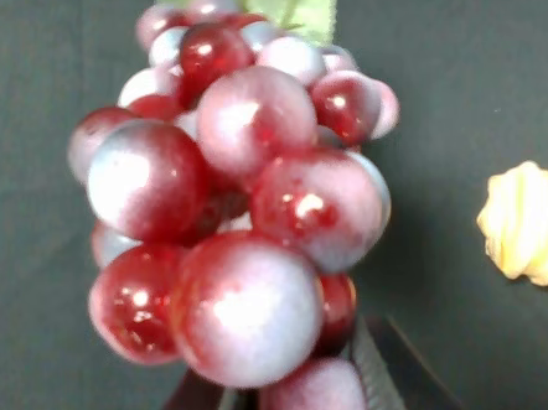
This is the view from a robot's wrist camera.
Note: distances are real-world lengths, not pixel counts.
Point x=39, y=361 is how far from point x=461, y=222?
24.9 cm
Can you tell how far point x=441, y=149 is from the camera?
44.0 cm
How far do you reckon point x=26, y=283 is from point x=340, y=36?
22.5 cm
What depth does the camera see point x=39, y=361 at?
41.2 cm
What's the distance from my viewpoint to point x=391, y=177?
43.7 cm
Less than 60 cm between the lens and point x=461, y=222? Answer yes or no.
yes
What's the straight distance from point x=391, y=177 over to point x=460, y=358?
11.0 cm
